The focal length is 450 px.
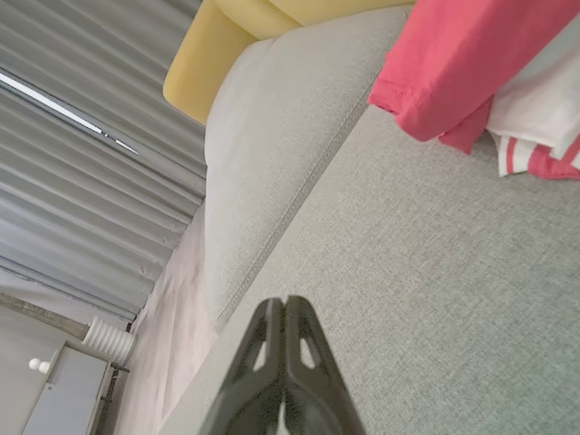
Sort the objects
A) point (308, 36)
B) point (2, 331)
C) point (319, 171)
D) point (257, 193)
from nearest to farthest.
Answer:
point (319, 171)
point (257, 193)
point (308, 36)
point (2, 331)

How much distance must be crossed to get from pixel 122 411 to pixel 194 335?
1013 mm

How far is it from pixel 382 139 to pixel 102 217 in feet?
12.431

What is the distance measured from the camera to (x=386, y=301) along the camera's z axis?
23.1 centimetres

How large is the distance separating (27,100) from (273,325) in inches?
155.09

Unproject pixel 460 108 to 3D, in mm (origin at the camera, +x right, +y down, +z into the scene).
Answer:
(69, -44, 192)

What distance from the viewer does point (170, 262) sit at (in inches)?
147.02

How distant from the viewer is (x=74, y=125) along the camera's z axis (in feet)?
11.517

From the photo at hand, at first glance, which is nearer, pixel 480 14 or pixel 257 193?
pixel 480 14

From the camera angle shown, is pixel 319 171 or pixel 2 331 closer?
pixel 319 171

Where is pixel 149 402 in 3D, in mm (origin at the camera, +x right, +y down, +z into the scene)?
(-700, 920, 2139)

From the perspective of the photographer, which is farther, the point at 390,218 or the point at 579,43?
the point at 390,218

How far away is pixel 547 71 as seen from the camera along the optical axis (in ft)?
0.619

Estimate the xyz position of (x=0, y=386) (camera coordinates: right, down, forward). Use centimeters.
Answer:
(-185.4, 107.0, 270.6)

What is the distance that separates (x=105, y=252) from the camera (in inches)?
151.94

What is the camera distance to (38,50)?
3.318m

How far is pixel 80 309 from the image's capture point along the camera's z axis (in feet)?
12.621

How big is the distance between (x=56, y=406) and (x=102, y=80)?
2.319m

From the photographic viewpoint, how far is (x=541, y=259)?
0.558ft

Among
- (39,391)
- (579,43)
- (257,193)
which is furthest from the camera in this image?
(39,391)

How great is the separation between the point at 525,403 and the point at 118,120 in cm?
377.0

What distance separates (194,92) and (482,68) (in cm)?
272.0

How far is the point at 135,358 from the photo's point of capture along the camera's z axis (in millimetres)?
3081
